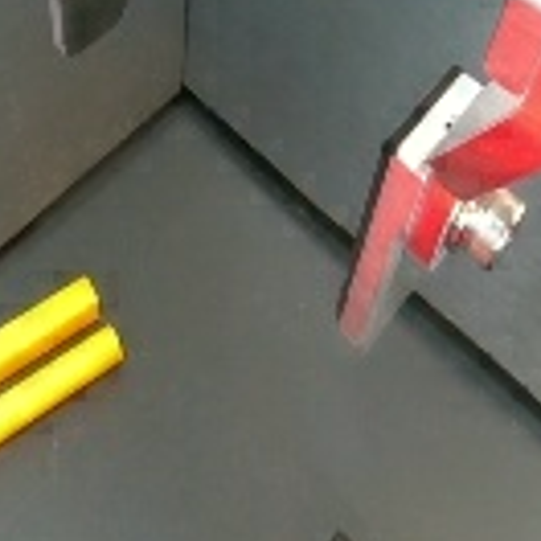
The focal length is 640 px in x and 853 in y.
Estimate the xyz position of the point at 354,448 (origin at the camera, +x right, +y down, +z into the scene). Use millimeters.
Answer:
(39, 64, 315)

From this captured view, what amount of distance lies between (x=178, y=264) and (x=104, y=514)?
0.373ft

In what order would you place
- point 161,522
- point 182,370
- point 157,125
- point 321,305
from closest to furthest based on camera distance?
point 161,522 < point 182,370 < point 321,305 < point 157,125

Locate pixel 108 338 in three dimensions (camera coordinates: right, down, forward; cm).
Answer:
(-7.9, 2.5, 30.7)

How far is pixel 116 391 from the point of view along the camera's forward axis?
311mm

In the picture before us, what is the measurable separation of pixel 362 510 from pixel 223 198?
0.154 meters

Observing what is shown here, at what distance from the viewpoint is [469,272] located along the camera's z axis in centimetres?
34.3

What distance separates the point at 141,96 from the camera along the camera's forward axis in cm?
38.6

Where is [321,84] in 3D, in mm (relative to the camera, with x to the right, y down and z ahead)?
(28, -80, 375)

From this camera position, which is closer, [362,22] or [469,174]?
[469,174]

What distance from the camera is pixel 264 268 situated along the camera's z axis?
35.9 centimetres

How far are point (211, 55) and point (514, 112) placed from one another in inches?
12.61

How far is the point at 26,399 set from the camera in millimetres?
287

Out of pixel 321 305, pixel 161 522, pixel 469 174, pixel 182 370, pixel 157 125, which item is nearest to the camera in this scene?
pixel 469 174

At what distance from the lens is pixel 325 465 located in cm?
30.9

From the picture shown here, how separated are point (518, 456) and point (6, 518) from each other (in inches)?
9.48

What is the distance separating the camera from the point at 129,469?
0.293m

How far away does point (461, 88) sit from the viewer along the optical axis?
124mm

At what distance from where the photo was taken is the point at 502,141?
10.3 cm

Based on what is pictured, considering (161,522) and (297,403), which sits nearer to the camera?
(161,522)

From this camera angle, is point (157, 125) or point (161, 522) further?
point (157, 125)

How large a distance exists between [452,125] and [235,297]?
0.241 m

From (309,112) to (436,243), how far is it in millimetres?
269
